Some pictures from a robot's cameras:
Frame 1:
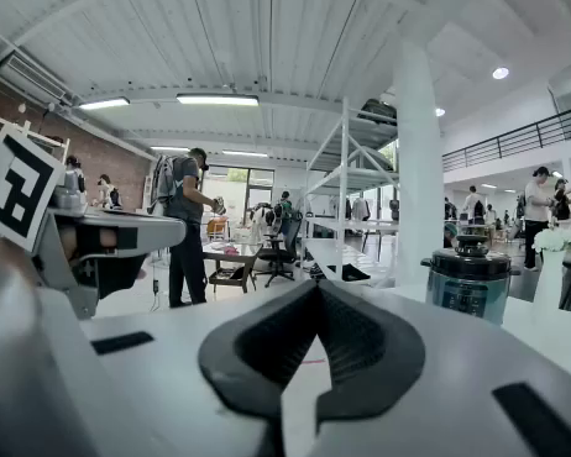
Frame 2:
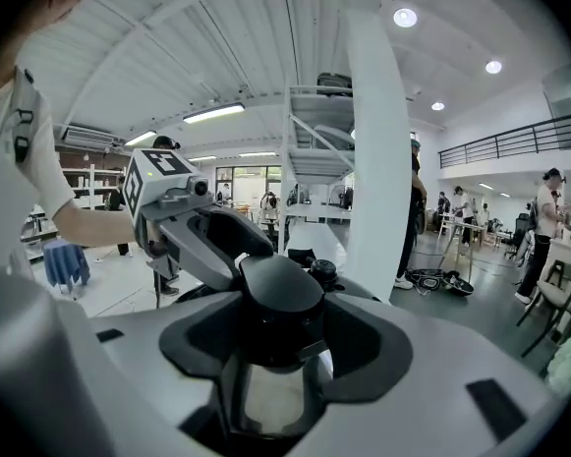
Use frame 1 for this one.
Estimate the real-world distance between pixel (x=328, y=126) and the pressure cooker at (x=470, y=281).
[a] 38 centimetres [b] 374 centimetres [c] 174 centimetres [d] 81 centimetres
b
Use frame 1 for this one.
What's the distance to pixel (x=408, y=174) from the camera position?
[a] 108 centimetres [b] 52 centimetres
a
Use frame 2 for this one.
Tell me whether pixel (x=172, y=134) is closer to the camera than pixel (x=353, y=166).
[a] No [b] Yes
a
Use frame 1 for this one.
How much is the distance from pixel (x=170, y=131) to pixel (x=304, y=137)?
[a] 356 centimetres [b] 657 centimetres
a
